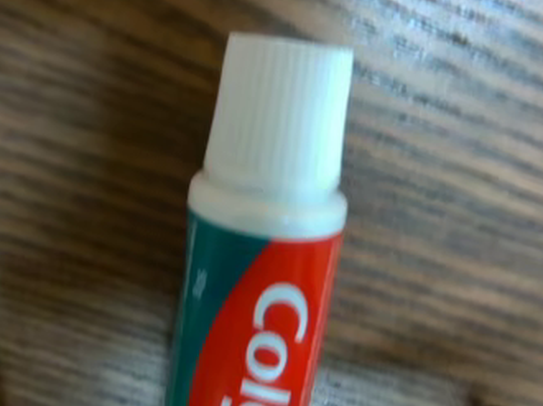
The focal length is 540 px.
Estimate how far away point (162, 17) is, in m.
0.08
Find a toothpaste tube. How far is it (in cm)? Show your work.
Position in the image: (265, 201)
Opposite edges: (184, 280), (328, 299)
Span in the image = sqrt((328 - 184)**2 + (299 - 280)**2) = 145 px
True span ~ 1.9 cm
Depth = focal length * true span / span in the image = 540 * 1.9 / 145 = 7.1 cm
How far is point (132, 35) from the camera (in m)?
0.08
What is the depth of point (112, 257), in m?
0.09
